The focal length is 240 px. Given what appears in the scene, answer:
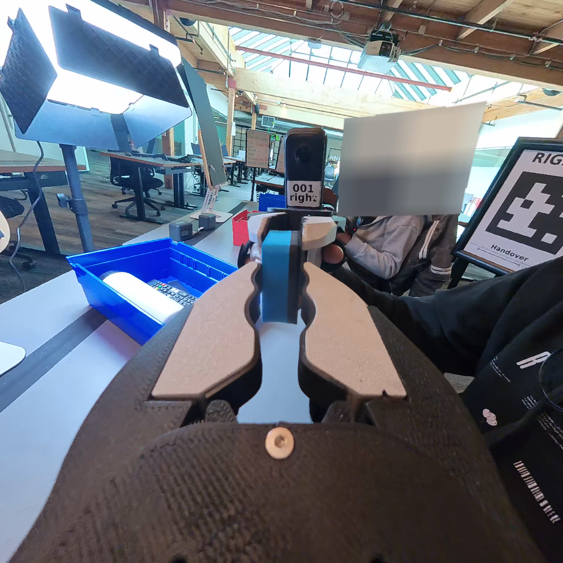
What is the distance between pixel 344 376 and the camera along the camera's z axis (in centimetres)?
6.8

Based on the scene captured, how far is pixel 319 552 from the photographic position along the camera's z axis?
0.122 feet

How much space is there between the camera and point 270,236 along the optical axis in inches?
5.41

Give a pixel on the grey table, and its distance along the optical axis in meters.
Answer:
(45, 320), 0.423 meters

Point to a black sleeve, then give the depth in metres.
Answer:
(456, 320), 0.371 metres

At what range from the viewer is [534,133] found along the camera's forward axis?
4656 millimetres

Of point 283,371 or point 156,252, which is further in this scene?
point 156,252

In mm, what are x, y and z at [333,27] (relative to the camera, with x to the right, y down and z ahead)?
(837, -4084, 3797)

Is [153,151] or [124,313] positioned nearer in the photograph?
[124,313]

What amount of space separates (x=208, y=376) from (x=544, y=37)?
19.367 feet

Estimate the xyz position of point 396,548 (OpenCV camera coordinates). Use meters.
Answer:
(0.018, 0.043, 0.038)

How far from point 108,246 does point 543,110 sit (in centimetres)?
766.2

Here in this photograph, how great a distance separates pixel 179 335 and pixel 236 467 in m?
0.046

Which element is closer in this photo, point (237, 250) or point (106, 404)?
point (106, 404)

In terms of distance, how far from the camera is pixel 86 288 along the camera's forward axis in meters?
0.438

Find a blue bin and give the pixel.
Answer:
[122, 259]

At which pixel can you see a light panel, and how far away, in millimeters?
(91,76), 303 millimeters

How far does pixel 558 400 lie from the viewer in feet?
0.824

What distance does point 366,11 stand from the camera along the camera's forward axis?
3661 mm

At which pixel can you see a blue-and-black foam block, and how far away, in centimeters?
(275,277), 12.9 centimeters

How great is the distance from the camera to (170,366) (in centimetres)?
7.0

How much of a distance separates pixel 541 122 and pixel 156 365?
24.337ft
